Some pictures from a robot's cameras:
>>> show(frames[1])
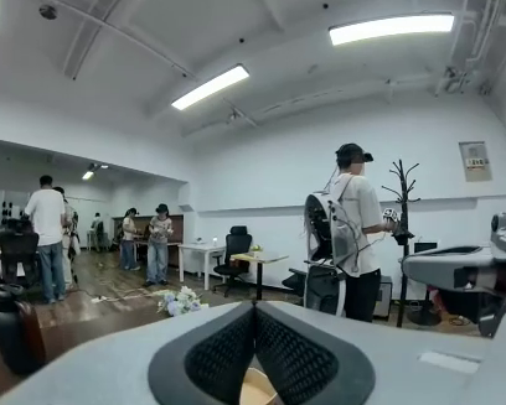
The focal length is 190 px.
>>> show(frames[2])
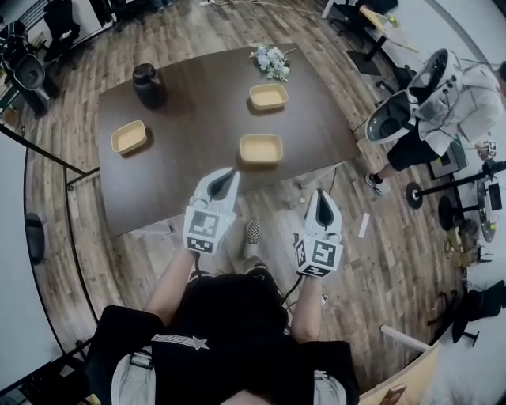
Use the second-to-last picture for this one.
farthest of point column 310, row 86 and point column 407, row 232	point column 310, row 86
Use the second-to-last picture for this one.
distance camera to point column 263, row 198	3.20m
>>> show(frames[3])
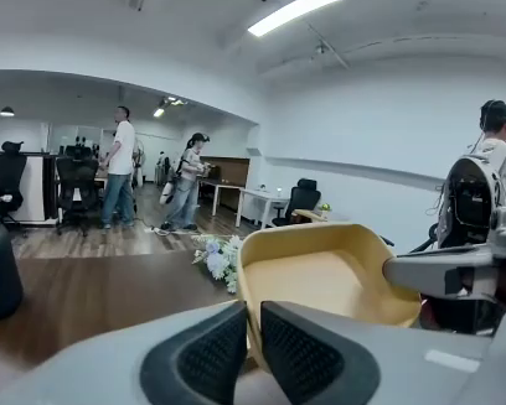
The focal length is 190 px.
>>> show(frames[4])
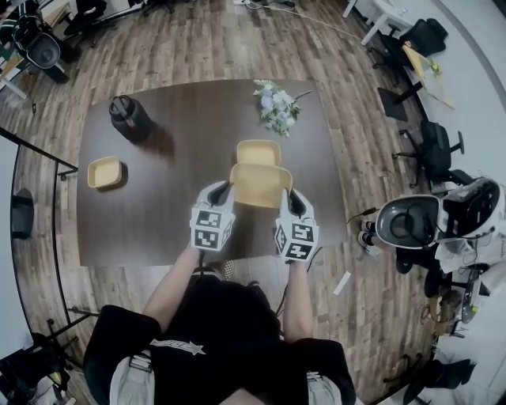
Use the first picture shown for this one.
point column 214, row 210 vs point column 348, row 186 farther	point column 214, row 210
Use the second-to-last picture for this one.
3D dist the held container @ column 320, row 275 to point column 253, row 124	4.03m
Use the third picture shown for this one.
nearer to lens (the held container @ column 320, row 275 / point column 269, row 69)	the held container @ column 320, row 275
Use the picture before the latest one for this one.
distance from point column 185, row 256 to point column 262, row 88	3.85m
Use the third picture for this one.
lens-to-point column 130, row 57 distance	2.02m
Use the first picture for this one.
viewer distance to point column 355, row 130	2.52m
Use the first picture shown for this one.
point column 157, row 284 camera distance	3.14m
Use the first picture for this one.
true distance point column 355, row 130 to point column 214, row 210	2.90m
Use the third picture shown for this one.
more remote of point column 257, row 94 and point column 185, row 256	point column 257, row 94
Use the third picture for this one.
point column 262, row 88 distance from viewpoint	3.49m
